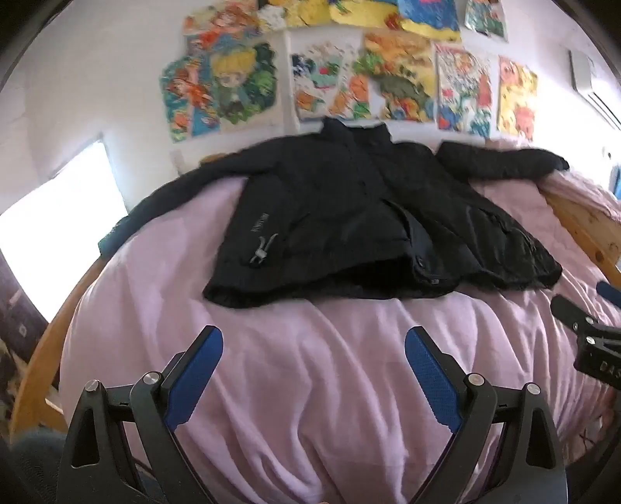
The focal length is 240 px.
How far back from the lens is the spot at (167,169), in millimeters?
1002
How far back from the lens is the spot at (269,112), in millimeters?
778
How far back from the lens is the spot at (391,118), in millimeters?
728
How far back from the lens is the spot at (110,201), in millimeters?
1013
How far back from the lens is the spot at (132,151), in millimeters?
929
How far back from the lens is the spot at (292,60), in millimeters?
620
